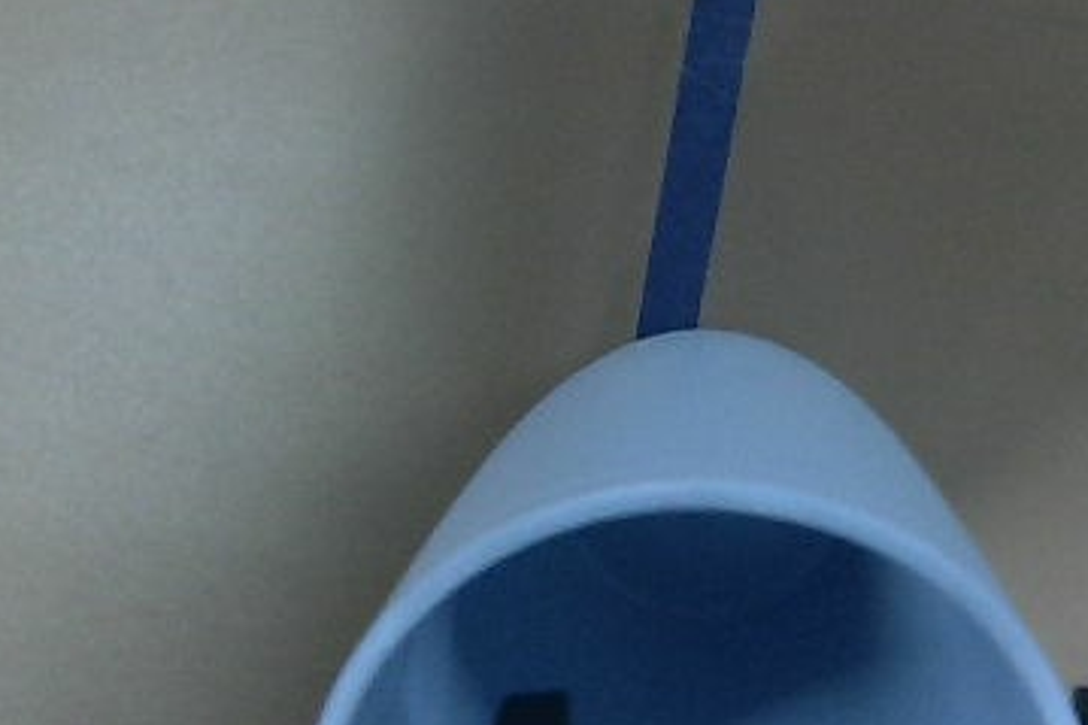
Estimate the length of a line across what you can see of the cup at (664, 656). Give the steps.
True span ≈ 6.6 cm
Edge pixels: (353, 656), (1041, 656)
Span in pixels = 1041 - 353 = 688 px
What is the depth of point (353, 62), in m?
0.225
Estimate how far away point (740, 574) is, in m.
0.238
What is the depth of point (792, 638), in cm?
23.0
